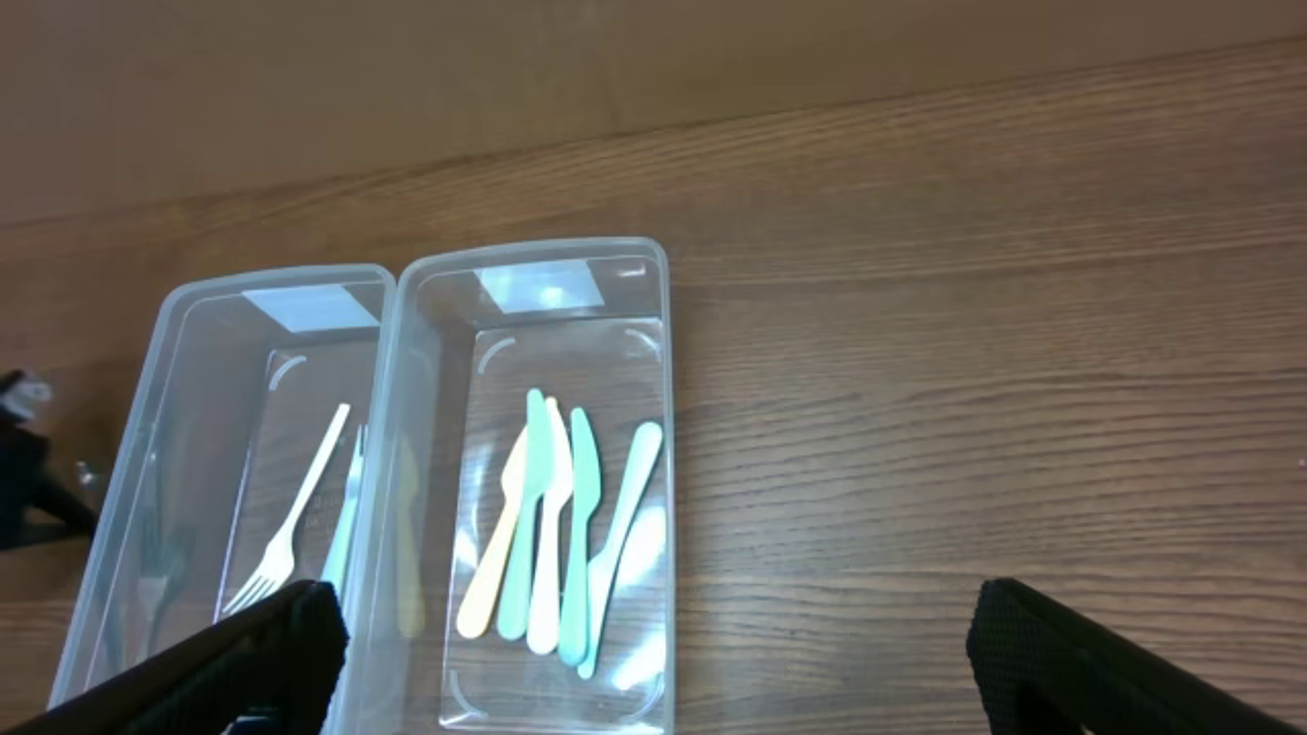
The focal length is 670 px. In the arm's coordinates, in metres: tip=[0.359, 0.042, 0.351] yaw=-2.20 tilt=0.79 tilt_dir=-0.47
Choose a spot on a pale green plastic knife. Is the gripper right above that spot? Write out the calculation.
Pale green plastic knife: at (515, 599)
Where the gripper would land: (738, 609)
Gap right in the picture: about -0.150 m
Gap up in the picture: about 0.006 m
Picture right, in the arm's axes = (cos(yaw), sin(yaw)) = (cos(-2.20), sin(-2.20)) = (-0.589, -0.808)
Picture up, in the arm's axes = (-sin(yaw), cos(yaw)) = (0.808, -0.589)
Move = gap right * picture right + gap up * picture up = -0.150 * (-0.589, -0.808) + 0.006 * (0.808, -0.589) = (0.093, 0.118) m
Goal = tip + move = (0.359, 0.042) + (0.093, 0.118) = (0.452, 0.160) m
Distance to move = sqrt(0.093^2 + 0.118^2) = 0.150 m
Lined up (within 0.02 m)? 0.150 >= 0.02, so no
